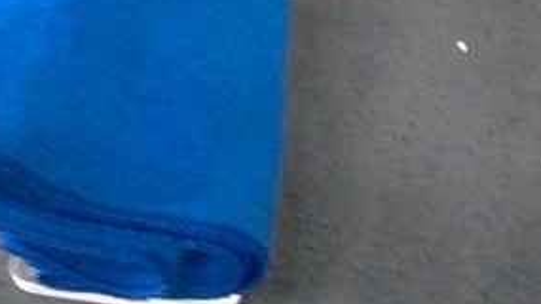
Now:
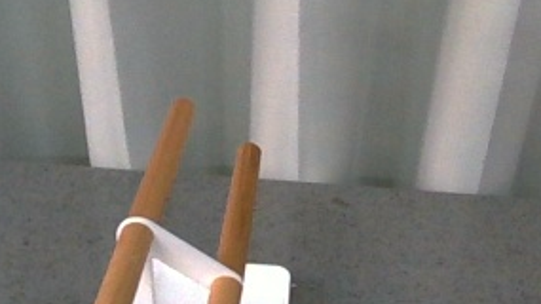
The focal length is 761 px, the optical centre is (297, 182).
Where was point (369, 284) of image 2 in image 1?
[361, 15]
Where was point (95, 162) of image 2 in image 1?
out of view
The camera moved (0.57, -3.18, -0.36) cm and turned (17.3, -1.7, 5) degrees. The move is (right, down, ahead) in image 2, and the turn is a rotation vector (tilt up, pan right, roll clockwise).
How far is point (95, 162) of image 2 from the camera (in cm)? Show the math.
Match in image 1: out of view, so can't triangulate
Estimated depth ≈ 66.4 cm
